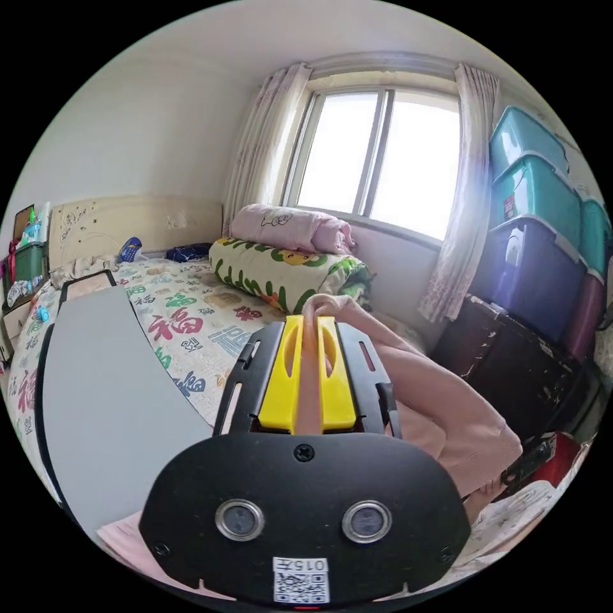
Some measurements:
Question: Can you tell how much farther the camera is from the spot at (181,304) than from the spot at (195,418)?
Answer: approx. 0.58 meters

Question: Can you tell how much farther the camera is from the spot at (198,185) than from the spot at (231,290)?
Answer: approx. 0.65 meters

Question: Can you tell how much farther the camera is from the spot at (433,199) than from the spot at (276,272)?
Answer: approx. 0.19 meters

Question: How far from the camera would you say the spot at (232,192) is?
Answer: approx. 2.16 meters

Question: In the actual world, the spot at (195,418) is how far from the spot at (181,304)?
Answer: approx. 0.85 meters

